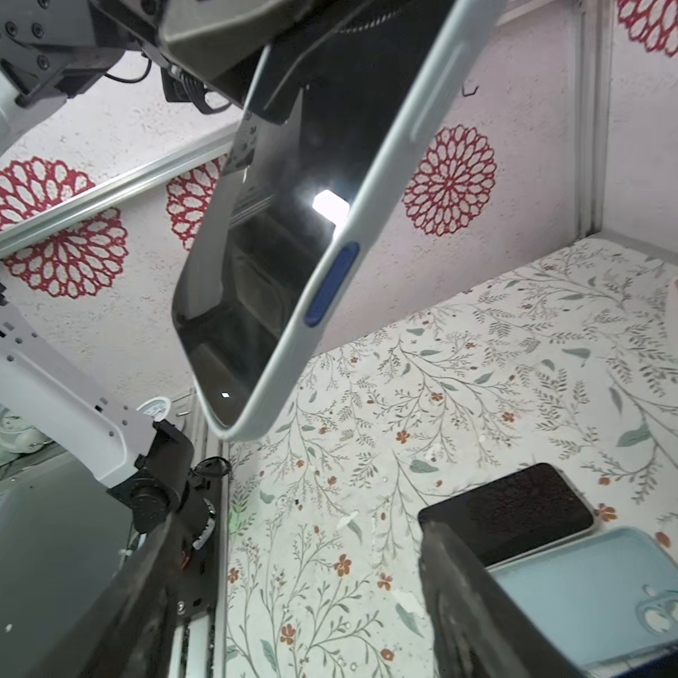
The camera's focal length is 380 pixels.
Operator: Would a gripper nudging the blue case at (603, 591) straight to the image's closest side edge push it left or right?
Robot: right
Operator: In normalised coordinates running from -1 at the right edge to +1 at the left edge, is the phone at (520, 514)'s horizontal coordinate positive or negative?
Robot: negative
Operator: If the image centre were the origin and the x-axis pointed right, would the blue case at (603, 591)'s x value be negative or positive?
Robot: positive
